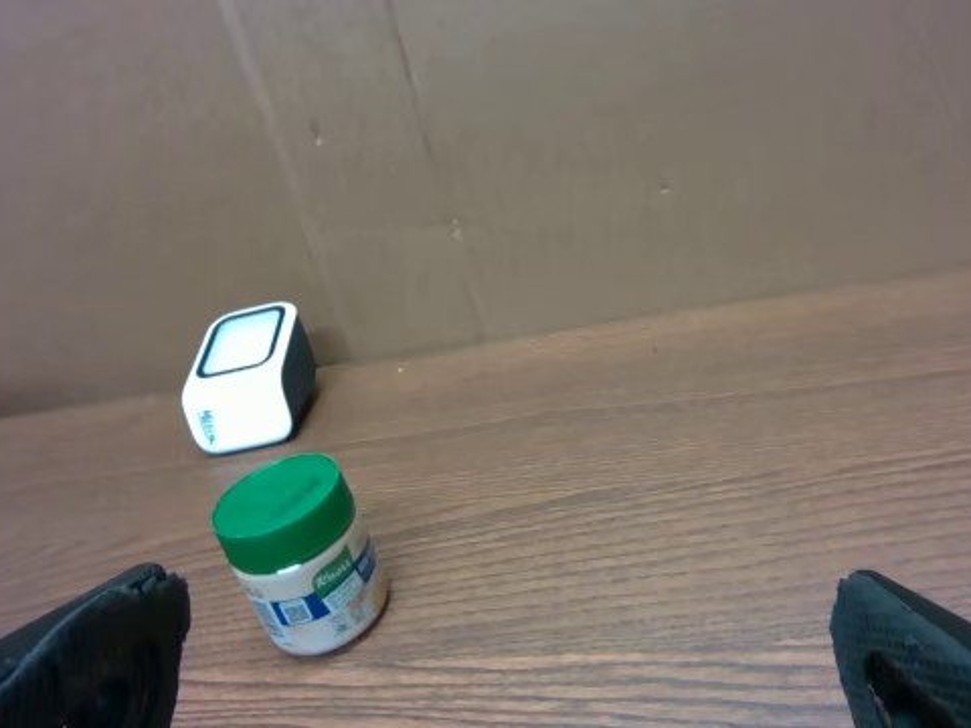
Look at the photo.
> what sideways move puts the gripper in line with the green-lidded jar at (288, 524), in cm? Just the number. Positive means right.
-10.9
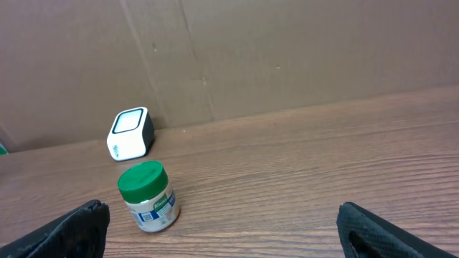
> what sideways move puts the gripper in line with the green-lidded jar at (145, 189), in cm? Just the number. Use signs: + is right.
-10.8
